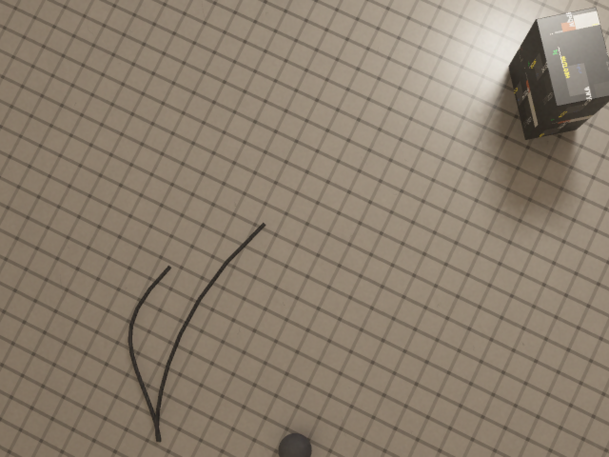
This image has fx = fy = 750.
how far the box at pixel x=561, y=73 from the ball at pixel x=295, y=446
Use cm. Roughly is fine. 51cm.
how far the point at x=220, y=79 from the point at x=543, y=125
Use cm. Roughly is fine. 41cm.
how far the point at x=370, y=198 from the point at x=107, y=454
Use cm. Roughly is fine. 45cm.
